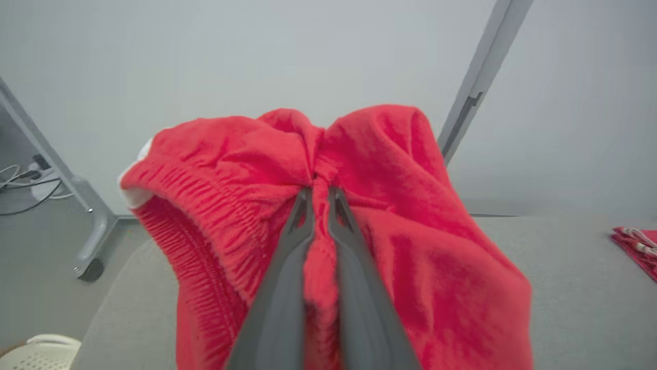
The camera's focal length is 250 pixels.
What's the depth to pixel x=556, y=138? Tell me briefly.

The scene depth at pixel x=556, y=138 is 25.8 in.

How far is pixel x=83, y=228 from me, looking through this camera? Tell me briefly.

The camera is separated from pixel x=83, y=228 by 33.8 in.

I want to know how far pixel x=472, y=70 is from the camera. Tell me briefly.

The z-distance from the camera to pixel x=472, y=70 is 20.9 in.

Measure how far pixel x=577, y=20 and pixel x=195, y=39 are from each other. Tell me briefly.

The distance of pixel x=577, y=20 from pixel x=195, y=39 is about 29.1 in.

How far back from the lens is pixel x=195, y=39? Tell me briefly.

The distance between the lens and pixel x=195, y=39 is 18.5 in.

Can you measure pixel x=453, y=53 to pixel x=556, y=138? Tell me briefly.

As the crow flies, pixel x=453, y=53 to pixel x=556, y=138 is 16.4 in.

Distance of pixel x=577, y=20 from the lens? Tell me briefly.

The image puts pixel x=577, y=20 at a depth of 18.3 in.

